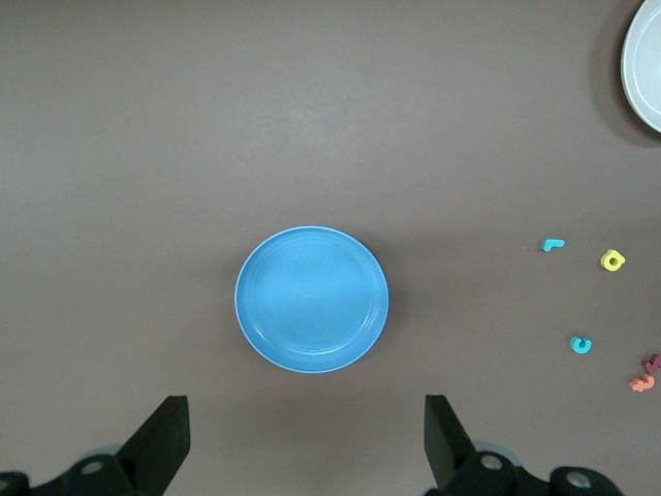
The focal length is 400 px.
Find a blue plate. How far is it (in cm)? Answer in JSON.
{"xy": [311, 297], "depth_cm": 53.3}
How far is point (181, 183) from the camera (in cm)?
51.0
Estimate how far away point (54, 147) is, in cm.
50.1
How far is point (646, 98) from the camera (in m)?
0.48
